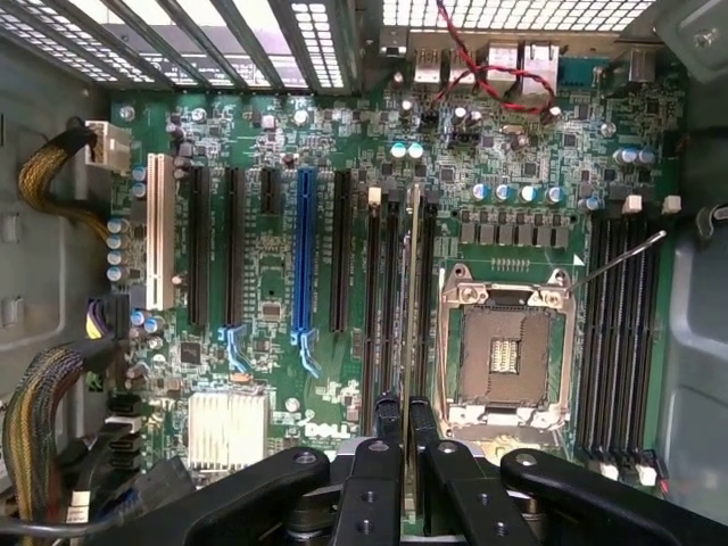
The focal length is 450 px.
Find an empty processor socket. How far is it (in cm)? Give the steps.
Pixel: (507, 353)
Endpoints: (501, 407), (508, 308)
Apparent size = √((508 - 501)² + (407 - 308)²) = 99 px
True size ≈ 5.7 cm
Depth = focal length × true size / apparent size = 450 × 5.7 / 99 = 25.9 cm
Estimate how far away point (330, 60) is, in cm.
20.3
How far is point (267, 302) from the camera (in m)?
0.260
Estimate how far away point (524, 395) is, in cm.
25.6
